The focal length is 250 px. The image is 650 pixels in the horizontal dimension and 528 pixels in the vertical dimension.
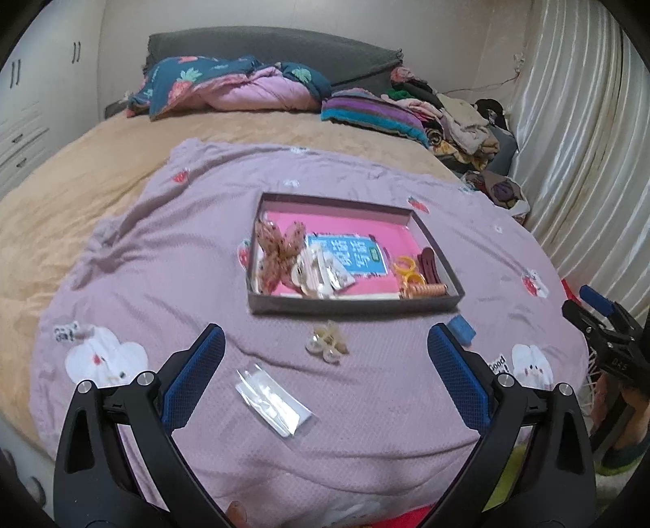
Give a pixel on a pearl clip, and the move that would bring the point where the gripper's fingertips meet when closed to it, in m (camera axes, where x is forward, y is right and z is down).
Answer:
[328, 343], offset (0.130, 0.004, 0.057)

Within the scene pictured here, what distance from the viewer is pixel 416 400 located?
238 mm

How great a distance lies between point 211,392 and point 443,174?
1.009 metres

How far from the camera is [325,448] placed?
7.35 inches

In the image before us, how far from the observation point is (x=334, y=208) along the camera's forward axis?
1.519 feet

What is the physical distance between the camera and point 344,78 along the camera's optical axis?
164.7cm

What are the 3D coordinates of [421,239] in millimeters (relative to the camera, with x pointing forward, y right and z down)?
(455, 185, -38)

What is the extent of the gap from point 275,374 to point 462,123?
198.8cm

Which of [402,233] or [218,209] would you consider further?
[402,233]

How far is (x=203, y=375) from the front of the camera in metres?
0.084

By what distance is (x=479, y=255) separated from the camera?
0.481 meters

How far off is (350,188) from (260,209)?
0.805 ft

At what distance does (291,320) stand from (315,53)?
2.094m

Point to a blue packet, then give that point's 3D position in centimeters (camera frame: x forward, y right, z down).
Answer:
(461,328), at (30.0, 18.9, 9.6)

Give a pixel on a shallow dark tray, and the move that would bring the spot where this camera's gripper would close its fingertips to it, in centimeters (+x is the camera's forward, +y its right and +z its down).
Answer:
(349, 306), offset (16.2, 3.0, 2.1)

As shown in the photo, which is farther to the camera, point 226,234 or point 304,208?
point 304,208

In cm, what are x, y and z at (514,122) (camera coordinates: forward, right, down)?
(139.2, 157.1, -113.8)

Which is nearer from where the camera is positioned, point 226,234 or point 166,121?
point 226,234

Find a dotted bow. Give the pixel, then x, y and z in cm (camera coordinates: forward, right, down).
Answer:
[280,248], at (32.9, -5.8, -1.4)

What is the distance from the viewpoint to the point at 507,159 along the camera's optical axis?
151.8 cm

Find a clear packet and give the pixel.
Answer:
(274, 399)

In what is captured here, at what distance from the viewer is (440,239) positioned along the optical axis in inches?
19.30
